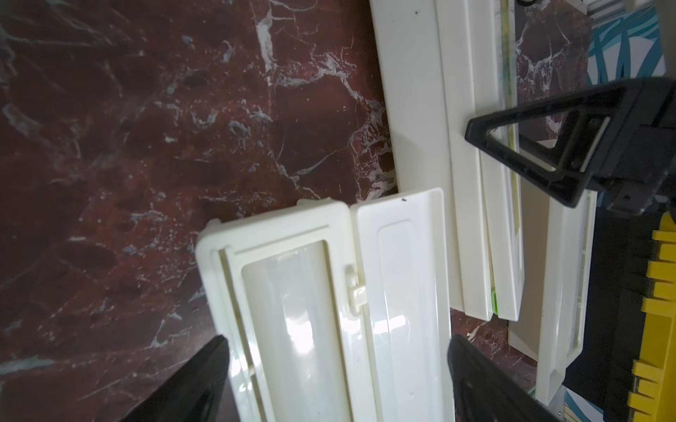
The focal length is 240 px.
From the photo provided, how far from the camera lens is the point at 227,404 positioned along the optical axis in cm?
21.0

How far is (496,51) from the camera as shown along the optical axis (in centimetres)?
16.7

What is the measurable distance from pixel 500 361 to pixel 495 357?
2.3 cm

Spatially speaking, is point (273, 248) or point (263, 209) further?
point (263, 209)

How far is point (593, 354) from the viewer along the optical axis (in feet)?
1.395

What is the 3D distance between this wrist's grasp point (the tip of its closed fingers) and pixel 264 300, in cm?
7.0

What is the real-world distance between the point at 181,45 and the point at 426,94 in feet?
0.619

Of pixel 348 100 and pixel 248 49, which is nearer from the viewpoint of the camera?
pixel 248 49

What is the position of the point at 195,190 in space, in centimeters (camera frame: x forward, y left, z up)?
(18.1, 10.8, 1.4)

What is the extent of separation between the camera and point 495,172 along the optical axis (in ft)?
0.599

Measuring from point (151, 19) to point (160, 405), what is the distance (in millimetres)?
209

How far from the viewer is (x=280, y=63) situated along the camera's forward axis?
20.0cm

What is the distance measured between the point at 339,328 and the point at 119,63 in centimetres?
22.2

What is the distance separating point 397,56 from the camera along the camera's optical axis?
8.06 inches

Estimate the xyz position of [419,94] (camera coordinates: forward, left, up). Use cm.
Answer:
(20.2, -7.0, 9.3)

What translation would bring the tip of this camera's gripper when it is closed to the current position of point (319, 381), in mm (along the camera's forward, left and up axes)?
(80, 13, -69)

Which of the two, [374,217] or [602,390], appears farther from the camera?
[602,390]

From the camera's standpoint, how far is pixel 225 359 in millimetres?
92

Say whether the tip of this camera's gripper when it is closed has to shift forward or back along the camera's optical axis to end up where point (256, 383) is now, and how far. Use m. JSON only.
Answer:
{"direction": "forward", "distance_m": 0.047}

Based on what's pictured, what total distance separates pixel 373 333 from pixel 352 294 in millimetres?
37

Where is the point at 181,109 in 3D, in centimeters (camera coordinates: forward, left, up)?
(17.1, 11.3, 6.8)

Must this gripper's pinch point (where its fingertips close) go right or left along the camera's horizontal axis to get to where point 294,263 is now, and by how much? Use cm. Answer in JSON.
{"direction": "left", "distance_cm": 2.8}

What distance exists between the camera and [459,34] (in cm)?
17.3

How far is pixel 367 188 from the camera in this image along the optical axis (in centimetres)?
25.5

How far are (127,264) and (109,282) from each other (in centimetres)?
1.5

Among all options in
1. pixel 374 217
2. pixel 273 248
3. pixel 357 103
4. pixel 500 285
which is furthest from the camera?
pixel 357 103

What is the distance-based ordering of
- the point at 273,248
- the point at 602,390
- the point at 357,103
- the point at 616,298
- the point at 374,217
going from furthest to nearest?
the point at 602,390 > the point at 616,298 > the point at 357,103 > the point at 374,217 > the point at 273,248
